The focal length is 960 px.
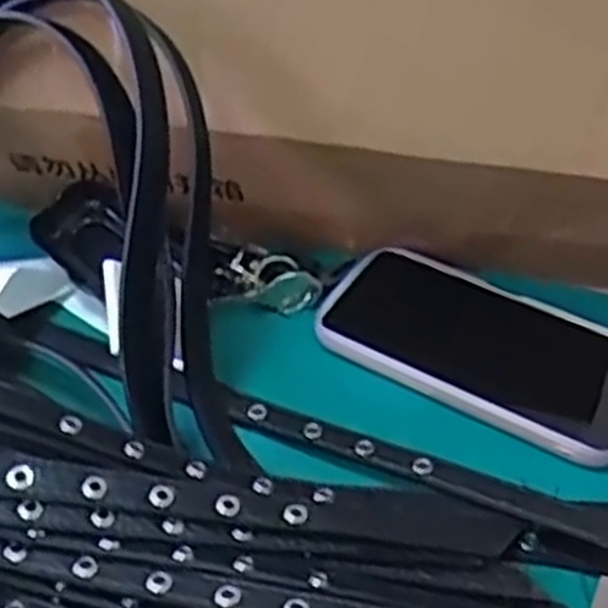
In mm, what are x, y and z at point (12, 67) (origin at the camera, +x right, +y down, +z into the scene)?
(-160, -129, 525)

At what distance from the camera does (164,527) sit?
399mm

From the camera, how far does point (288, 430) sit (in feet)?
1.563

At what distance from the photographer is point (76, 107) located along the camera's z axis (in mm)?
506

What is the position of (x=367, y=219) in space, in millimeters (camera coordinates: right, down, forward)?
(36, -48, 548)

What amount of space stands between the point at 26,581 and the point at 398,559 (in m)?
0.154

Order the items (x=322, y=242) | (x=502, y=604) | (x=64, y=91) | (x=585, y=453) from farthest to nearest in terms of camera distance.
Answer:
(x=322, y=242)
(x=64, y=91)
(x=585, y=453)
(x=502, y=604)

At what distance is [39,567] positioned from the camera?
15.18 inches

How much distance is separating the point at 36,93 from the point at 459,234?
0.797 ft

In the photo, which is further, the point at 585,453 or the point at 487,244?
the point at 487,244

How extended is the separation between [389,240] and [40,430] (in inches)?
9.34

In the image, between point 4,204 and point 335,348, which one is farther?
point 4,204

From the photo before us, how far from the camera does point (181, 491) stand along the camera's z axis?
1.339 feet

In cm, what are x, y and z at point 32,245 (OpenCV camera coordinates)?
(-16.2, -3.5, 56.6)

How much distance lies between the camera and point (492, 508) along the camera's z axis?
42.8cm

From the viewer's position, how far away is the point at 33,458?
1.341 feet

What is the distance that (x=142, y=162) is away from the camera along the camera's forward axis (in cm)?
44.9

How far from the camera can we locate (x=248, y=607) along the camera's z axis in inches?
14.52

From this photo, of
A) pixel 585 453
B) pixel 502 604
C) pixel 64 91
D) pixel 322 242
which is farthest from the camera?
pixel 322 242

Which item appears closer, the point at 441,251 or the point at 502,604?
the point at 502,604

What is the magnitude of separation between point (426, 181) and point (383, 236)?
69mm

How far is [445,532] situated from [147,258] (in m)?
0.187
